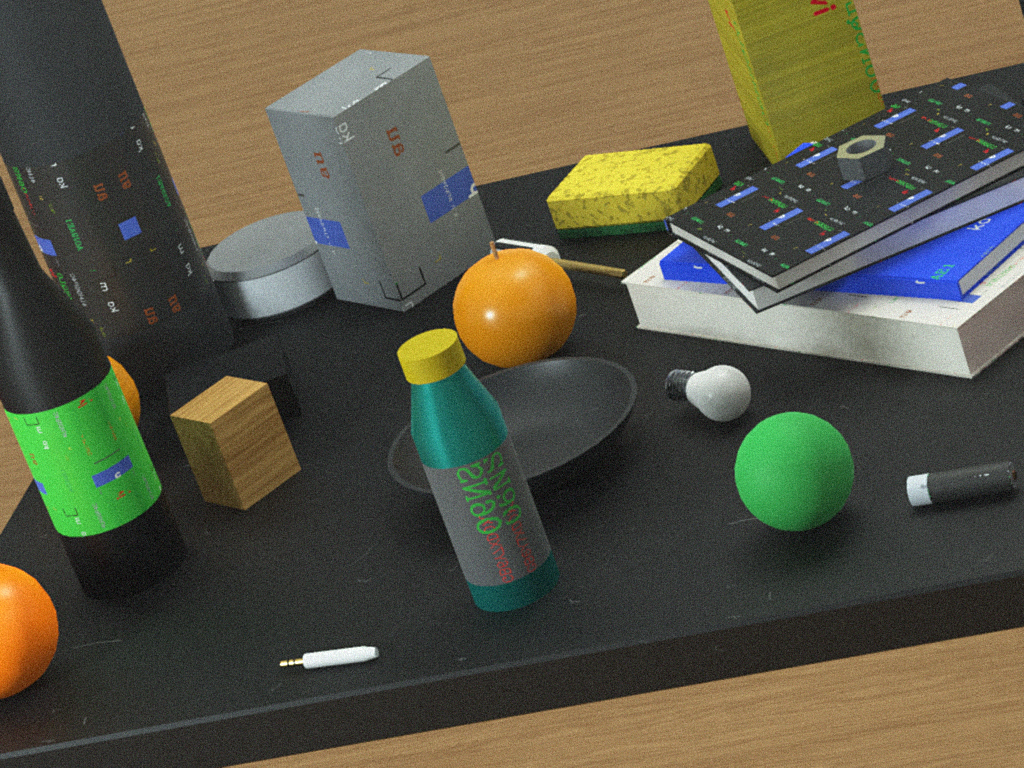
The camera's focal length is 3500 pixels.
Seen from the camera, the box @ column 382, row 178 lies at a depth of 2.04 meters.
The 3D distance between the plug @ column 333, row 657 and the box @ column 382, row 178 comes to 0.42 meters.
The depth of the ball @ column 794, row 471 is 1.64 meters.
